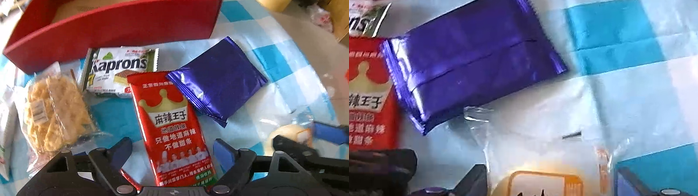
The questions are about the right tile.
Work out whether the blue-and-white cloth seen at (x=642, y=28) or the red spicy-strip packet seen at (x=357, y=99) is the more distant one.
the blue-and-white cloth
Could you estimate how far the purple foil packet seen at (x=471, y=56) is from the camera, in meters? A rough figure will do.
0.21m
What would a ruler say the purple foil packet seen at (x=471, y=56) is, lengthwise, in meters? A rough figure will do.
0.10m
